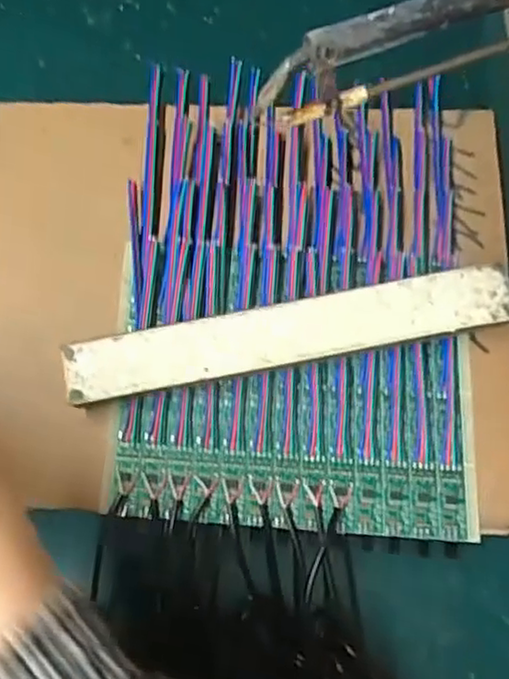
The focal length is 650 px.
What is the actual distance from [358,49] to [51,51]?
0.228 m

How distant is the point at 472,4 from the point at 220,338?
0.507 feet

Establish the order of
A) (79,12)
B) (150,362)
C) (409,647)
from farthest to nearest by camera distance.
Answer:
(79,12), (409,647), (150,362)

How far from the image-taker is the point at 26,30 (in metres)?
0.379

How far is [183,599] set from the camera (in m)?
0.328

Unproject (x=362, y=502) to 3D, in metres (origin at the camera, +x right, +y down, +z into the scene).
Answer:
(0.046, 0.072, 0.296)

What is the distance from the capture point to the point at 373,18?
0.758ft

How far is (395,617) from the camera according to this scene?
317 millimetres

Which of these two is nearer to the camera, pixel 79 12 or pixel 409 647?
pixel 409 647

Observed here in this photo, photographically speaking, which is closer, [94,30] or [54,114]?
[54,114]

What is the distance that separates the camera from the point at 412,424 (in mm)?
307

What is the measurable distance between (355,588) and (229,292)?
0.155m

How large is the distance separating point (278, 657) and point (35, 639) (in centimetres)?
17.7

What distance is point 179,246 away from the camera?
0.309m

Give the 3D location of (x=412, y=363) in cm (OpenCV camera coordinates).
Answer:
(7.2, 1.1, 31.5)

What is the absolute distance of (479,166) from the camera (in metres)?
0.346

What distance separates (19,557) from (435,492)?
18.9 centimetres

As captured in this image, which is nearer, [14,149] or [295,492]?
[295,492]

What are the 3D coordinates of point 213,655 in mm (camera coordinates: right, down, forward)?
(-22, 155, 318)

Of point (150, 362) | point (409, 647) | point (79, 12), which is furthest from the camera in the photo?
point (79, 12)

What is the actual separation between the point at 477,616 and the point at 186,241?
224 mm

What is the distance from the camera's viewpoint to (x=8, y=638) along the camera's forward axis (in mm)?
167

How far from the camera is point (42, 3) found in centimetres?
38.8
